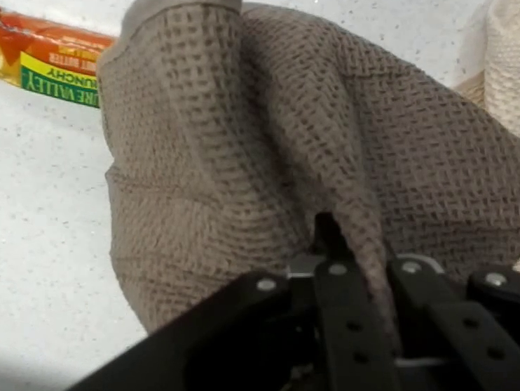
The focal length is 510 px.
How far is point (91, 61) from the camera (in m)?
0.293
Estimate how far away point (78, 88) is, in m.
0.301
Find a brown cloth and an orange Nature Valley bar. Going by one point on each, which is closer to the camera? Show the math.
Brown cloth: pixel (383, 151), depth ~ 17.1 cm
Orange Nature Valley bar: pixel (40, 52), depth ~ 29.0 cm
Depths: 17.1 < 29.0
Closer: brown cloth
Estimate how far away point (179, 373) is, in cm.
9.0
